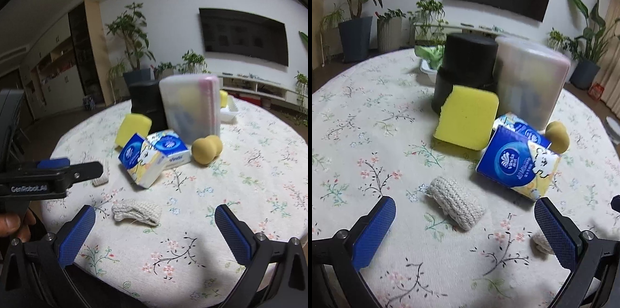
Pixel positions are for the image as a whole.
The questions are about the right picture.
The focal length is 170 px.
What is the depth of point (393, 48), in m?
1.453
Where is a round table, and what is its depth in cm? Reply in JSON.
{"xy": [328, 145], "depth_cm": 16.0}
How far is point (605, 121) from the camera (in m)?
0.846
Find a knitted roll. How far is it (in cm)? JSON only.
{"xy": [456, 207], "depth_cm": 12.8}
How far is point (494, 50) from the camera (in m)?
0.177
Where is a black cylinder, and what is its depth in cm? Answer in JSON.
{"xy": [465, 66], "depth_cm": 17.5}
